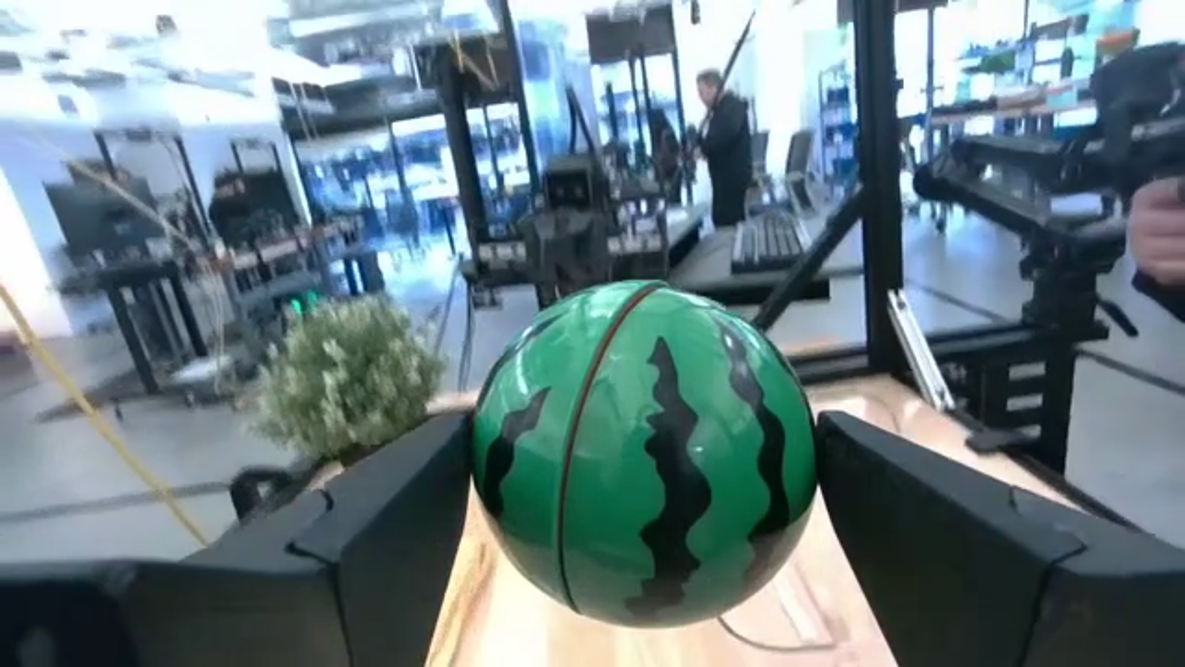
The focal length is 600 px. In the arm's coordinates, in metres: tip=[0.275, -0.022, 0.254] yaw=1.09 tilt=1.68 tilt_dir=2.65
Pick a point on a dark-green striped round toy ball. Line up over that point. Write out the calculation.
Dark-green striped round toy ball: at (643, 425)
Where the gripper would land: (652, 443)
Error right in the image ≈ -0.001 m
Error up in the image ≈ -0.019 m, ignoring height (the point only appears above the landing spot because of the viewpoint)
Image right, in the arm's axes = (cos(yaw), sin(yaw)) = (cos(1.09), sin(1.09)) = (0.462, 0.887)
Image up, in the arm's axes = (-sin(yaw), cos(yaw)) = (-0.887, 0.462)
Move = error right × image right + error up × image up = -0.001 × (0.462, 0.887) + (-0.019) × (-0.887, 0.462) = (0.016, -0.010) m
New position = tip + move = (0.275, -0.022) + (0.016, -0.010) = (0.291, -0.032) m
Length of the move = √(0.016² + (-0.010)²) = 0.019 m
Lined up before moving (within 0.02 m)? 0.019 < 0.02, so yes
